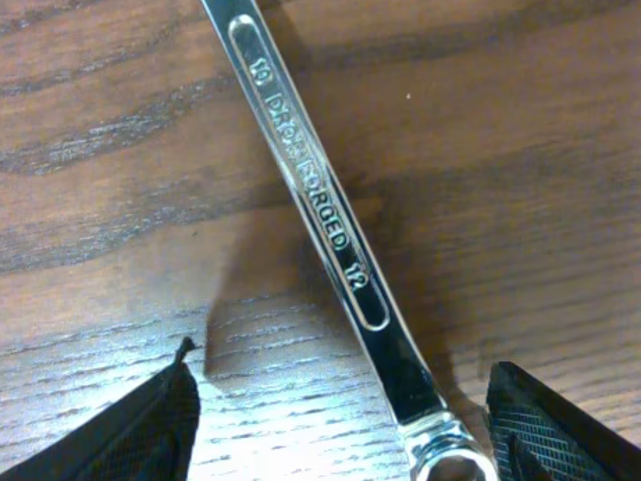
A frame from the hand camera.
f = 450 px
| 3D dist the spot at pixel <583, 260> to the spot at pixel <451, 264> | 0.03 m |
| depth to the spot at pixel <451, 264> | 0.10 m |
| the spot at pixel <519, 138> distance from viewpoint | 0.09 m |
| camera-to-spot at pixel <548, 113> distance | 0.09 m |
